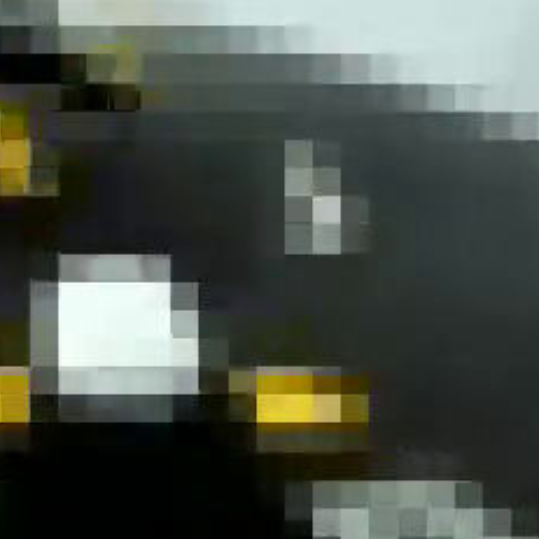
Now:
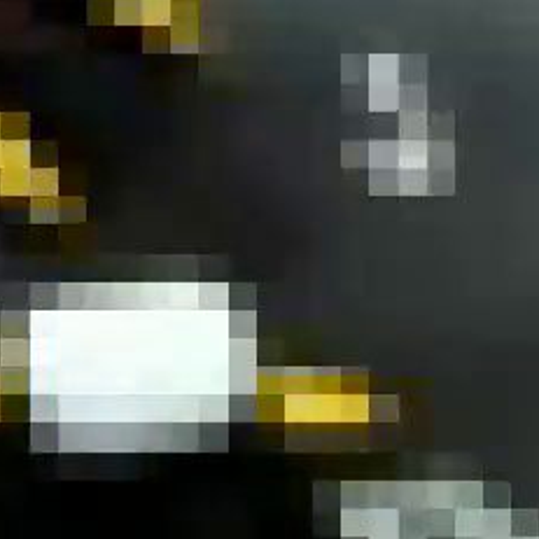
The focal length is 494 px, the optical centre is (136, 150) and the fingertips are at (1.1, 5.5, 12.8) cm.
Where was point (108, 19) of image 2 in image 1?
[80, 77]
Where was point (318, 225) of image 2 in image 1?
[255, 269]
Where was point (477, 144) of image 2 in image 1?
[394, 216]
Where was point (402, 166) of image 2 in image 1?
[324, 231]
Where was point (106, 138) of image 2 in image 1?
[80, 184]
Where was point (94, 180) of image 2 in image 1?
[69, 218]
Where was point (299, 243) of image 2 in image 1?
[244, 283]
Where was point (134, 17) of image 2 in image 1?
[104, 74]
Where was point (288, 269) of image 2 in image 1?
[236, 302]
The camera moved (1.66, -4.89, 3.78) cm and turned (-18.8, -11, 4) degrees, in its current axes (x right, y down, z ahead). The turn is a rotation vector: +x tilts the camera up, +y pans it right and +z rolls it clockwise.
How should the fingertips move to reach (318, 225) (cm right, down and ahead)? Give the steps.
Same point in image 1: (255, 269)
Lens distortion: large, but it mostly cancels out here
Corrected for the turn = (255, 269) rotated by (18.8, 11, -4) degrees = (361, 94)
Shift in y = 94 − 225 = -131 px
Pixels from centre = 94 − 150 = -56 px
Depth = (focal length × move down − pixels from centre × move ahead) / shift = (494 × (-4.89) − (-56) × 3.78) / (-131) = (-2415.66 − (-211.68)) / (-131) = -2203.98 / (-131) = 16.8 cm
Right of the camera ≈ 6.6 cm
Down from the camera ≈ 2.7 cm
Offset = (right, down, depth) − fingertips = (6.6, 2.7, 16.8) − (1.1, 5.5, 12.8) = (5.5, -2.8, 4.0) cm
Between the fingers? no
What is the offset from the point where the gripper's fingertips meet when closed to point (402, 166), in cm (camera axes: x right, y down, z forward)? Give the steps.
Same point in image 1: (324, 231)
Lens distortion: large, but it mostly cancels out here
Corrected for the turn = (324, 231) rotated by (18.8, 11, -4) degrees = (445, 48)
Shift in y = 48 − 166 = -118 px
Pixels from centre = 48 − 150 = -102 px
Depth = (focal length × move down − pixels from centre × move ahead) / shift = (494 × (-4.89) − (-102) × 3.78) / (-118) = (-2415.66 − (-385.56)) / (-118) = -2030.1 / (-118) = 17.2 cm
Right of the camera ≈ 10.3 cm
Down from the camera ≈ 0.6 cm
Offset = (right, down, depth) − fingertips = (10.3, 0.6, 17.2) − (1.1, 5.5, 12.8) = (9.2, -4.9, 4.4) cm
Between the fingers? no
